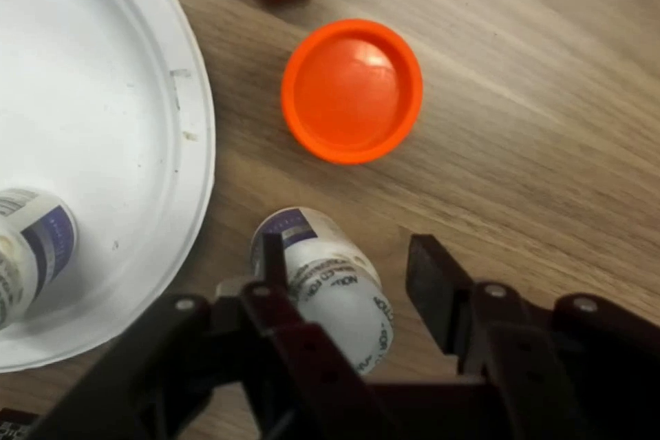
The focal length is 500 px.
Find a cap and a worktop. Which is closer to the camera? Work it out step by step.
Cap: pixel (347, 321), depth ~ 16.4 cm
Worktop: pixel (557, 173), depth ~ 24.7 cm
Depths: 16.4 < 24.7
Closer to the camera: cap
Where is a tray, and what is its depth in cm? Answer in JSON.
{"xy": [104, 111], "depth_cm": 23.0}
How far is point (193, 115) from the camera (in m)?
0.213
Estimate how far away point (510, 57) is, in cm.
23.6
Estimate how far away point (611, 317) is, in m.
0.113
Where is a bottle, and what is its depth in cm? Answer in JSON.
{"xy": [336, 275], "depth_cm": 16.3}
